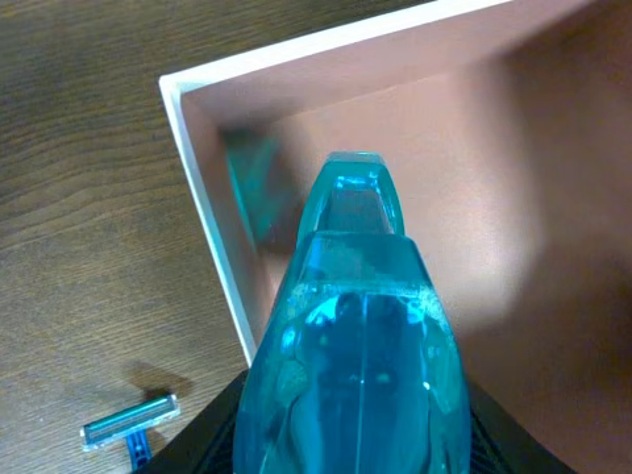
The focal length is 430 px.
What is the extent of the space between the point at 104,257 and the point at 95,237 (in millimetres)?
11

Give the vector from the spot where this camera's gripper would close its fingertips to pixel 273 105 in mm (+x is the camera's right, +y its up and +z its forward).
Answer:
(-27, 93, 102)

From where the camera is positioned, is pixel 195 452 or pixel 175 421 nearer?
pixel 195 452

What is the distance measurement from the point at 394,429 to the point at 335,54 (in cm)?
12.5

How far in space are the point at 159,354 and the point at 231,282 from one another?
11.9cm

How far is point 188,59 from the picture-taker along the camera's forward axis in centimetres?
22.6

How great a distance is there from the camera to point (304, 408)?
0.216ft

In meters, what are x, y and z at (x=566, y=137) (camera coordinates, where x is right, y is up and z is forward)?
(0.140, 0.056, 0.225)

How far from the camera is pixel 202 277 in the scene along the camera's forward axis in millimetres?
231

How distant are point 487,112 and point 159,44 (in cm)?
17.6

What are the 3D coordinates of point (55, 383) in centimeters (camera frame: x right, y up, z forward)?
(-13.5, -7.7, 23.5)

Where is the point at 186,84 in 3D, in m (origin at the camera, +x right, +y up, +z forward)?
(-0.040, 0.047, 0.137)

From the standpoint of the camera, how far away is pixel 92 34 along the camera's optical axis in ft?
0.74

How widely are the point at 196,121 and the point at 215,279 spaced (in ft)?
0.32

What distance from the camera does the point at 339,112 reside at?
0.23 metres

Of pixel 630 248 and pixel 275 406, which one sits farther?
pixel 630 248

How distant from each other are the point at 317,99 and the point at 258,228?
0.07 metres

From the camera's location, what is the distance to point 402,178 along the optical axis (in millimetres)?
229

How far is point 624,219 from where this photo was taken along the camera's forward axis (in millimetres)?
210

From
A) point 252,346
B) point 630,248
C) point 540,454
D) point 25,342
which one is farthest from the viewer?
point 25,342

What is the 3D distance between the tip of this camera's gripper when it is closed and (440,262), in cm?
15.0

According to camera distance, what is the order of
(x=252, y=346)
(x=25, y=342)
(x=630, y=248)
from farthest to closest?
(x=25, y=342) → (x=630, y=248) → (x=252, y=346)

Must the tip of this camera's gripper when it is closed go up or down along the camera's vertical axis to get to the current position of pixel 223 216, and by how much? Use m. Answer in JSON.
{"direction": "up", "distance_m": 0.041}

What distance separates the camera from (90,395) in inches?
9.25

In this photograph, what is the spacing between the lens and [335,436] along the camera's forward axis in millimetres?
64

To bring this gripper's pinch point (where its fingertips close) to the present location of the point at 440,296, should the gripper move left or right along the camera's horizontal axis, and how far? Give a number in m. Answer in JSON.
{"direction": "right", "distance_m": 0.061}

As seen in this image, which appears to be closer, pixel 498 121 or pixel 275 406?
pixel 275 406
